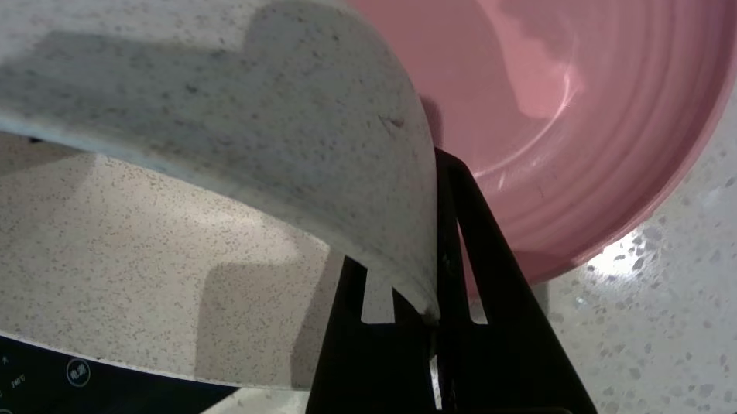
Q: Give me the range from the camera to the pink plate seen at (x=573, y=63). Use millimeters. A rough figure will do. Return JSON.
A: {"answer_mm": 179}
Q: what is distance between the spot at (x=440, y=70) and the pink plate seen at (x=573, y=63)
Use millimeters. A rough figure will do. Return JSON.
A: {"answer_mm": 48}
Q: From where this photo was taken, how far away is the spot at (x=562, y=99) (millimeters)? A rough figure will do. Return JSON.
A: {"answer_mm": 179}
Q: Give me the range from the camera to the spot at (x=440, y=70). Use millimeters. A rough figure will do. Return JSON.
A: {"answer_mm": 192}
Q: Tell me the distance from the viewpoint to the spot at (x=587, y=94). Use millimeters. A rough figure will do. Return JSON.
A: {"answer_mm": 176}
